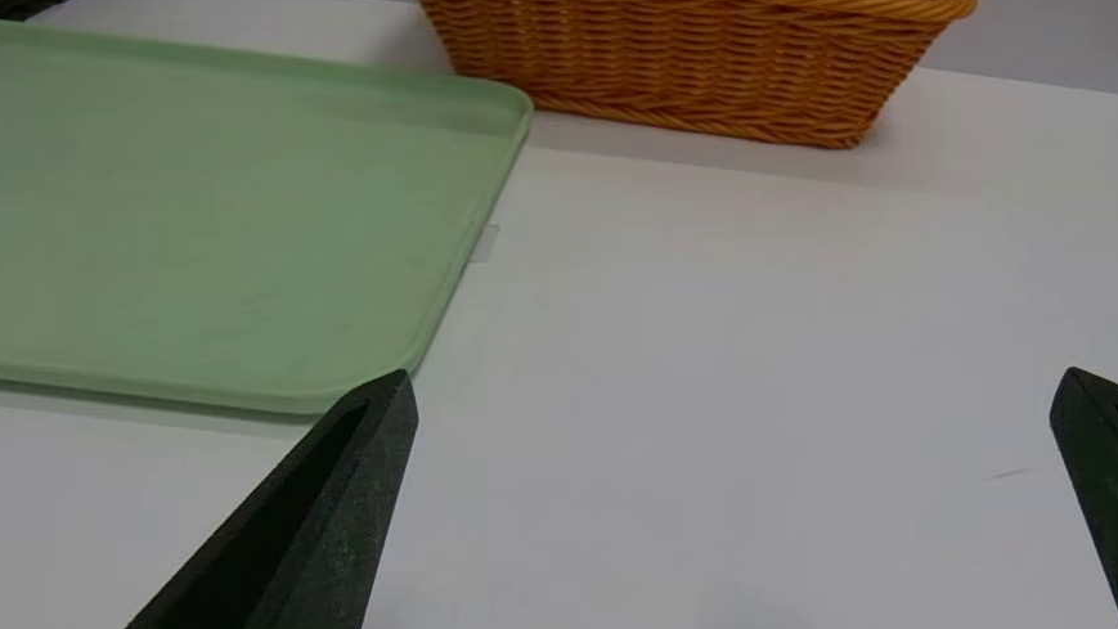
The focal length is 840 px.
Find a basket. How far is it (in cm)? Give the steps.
Location: (763, 52)
Opposite edges: (450, 55), (920, 55)
Span in the image = 920 - 450 = 470 px
Real span ≈ 24.0 cm
Depth = focal length * real span / span in the image = 840 * 24.0 / 470 = 42.9 cm
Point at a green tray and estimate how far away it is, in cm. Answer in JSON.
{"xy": [152, 219], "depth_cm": 33.0}
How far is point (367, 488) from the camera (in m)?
0.100
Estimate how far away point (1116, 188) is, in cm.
45.7
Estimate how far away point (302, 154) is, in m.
0.380
